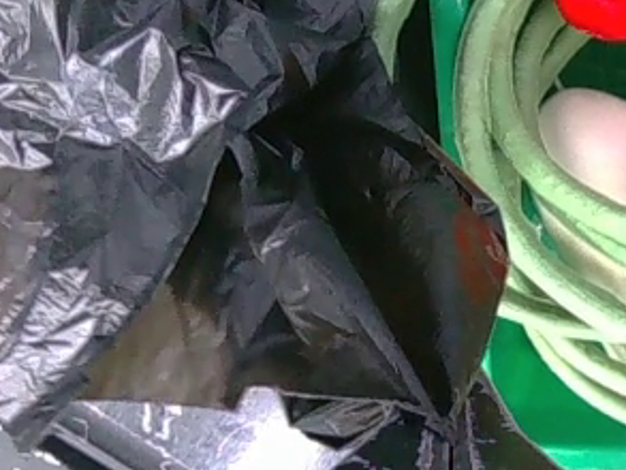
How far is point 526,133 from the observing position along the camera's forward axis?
0.761ft

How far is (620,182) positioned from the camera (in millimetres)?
248

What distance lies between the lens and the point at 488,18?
23.1 cm

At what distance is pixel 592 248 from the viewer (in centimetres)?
23.6

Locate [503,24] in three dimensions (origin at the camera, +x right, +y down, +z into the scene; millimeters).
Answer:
(54, -60, 235)

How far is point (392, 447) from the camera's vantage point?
3.87 inches

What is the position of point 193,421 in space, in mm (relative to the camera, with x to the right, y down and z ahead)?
(-56, 90, 413)

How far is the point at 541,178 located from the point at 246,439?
23.3 centimetres

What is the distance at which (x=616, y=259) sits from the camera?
0.227 meters

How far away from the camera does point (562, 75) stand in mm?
283

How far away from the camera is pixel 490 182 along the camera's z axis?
9.27 inches

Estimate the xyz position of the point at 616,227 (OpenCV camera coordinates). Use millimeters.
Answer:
(82, -2, 218)

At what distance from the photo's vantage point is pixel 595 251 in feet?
0.775

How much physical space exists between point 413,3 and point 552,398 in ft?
0.498
